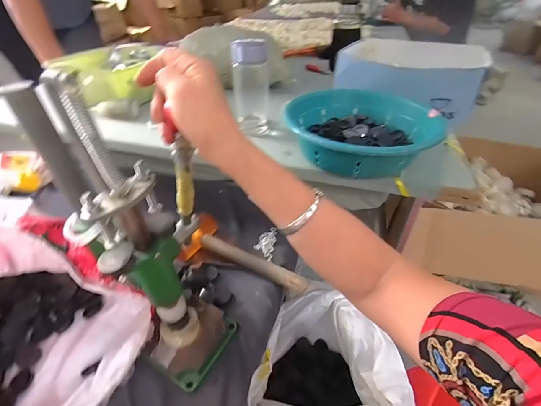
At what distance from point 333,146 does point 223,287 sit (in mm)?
324

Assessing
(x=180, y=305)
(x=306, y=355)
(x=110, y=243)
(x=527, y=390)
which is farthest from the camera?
(x=306, y=355)

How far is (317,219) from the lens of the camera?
29.6 cm

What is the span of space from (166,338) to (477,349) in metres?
0.39

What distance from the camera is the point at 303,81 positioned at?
1.04 metres

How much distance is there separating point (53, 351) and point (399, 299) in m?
0.52

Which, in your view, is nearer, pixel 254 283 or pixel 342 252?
pixel 342 252

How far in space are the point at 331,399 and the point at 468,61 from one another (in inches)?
33.79

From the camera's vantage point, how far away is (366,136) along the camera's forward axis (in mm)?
506

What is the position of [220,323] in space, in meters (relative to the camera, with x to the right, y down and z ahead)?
(-0.081, 0.195, 0.450)

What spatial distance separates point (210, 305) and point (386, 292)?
29.7cm

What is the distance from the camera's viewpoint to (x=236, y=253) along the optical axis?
0.55 metres

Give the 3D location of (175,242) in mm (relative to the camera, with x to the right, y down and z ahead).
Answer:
(-128, 52, 371)

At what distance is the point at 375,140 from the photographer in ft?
1.64

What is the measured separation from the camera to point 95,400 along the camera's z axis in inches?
15.37

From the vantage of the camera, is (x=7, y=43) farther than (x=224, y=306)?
Yes

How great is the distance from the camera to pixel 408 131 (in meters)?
0.54

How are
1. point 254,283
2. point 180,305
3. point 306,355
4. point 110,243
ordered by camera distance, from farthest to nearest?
point 306,355 → point 254,283 → point 180,305 → point 110,243

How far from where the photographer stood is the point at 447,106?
0.66 meters

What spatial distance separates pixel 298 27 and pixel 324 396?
1.79 m

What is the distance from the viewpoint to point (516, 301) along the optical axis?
3.204ft

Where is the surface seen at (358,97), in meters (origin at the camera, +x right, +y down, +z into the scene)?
(0.183, -0.220, 0.580)

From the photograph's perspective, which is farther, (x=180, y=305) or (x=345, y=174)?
(x=345, y=174)
